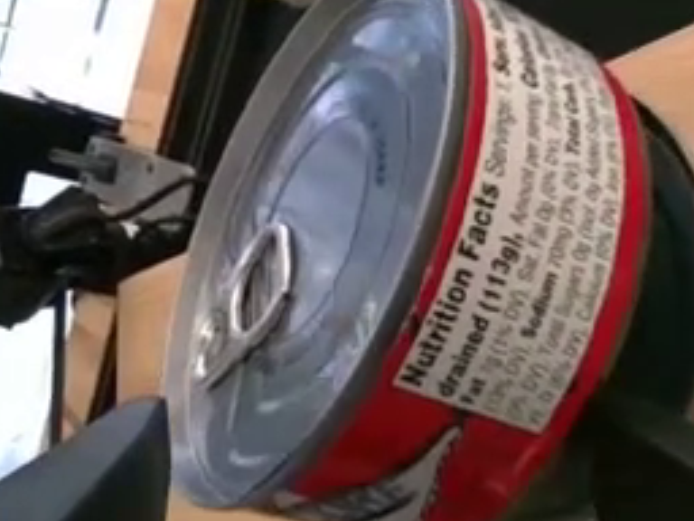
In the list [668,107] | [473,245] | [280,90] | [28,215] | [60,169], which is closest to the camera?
[473,245]

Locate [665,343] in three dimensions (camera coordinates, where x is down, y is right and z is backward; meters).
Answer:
(0.011, 0.042, -0.118)

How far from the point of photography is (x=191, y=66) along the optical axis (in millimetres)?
700

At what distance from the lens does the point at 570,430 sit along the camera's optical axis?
10.7 centimetres

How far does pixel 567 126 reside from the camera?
10.6cm

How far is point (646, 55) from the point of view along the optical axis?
246 mm

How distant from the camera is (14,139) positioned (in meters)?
0.897

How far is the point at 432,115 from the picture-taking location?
10.1 centimetres

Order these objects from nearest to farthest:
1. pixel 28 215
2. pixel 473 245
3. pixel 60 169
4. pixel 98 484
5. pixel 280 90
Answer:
pixel 98 484 < pixel 473 245 < pixel 280 90 < pixel 28 215 < pixel 60 169

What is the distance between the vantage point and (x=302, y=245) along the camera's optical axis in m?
0.120

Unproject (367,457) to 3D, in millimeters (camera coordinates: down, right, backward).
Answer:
(23, 2, -102)

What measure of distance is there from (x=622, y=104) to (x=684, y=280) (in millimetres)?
25

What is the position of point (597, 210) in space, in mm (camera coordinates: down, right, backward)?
(-6, 29, -105)

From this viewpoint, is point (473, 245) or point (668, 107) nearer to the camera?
point (473, 245)

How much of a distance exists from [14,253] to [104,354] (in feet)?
0.458

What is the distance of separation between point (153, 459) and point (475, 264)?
1.60 inches

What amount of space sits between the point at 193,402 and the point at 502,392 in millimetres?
53

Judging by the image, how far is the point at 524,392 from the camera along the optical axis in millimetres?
101

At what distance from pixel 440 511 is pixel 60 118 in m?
0.873

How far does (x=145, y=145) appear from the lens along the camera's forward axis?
2.422ft

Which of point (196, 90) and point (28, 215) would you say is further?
point (196, 90)

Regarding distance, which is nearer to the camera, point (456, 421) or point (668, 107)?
point (456, 421)
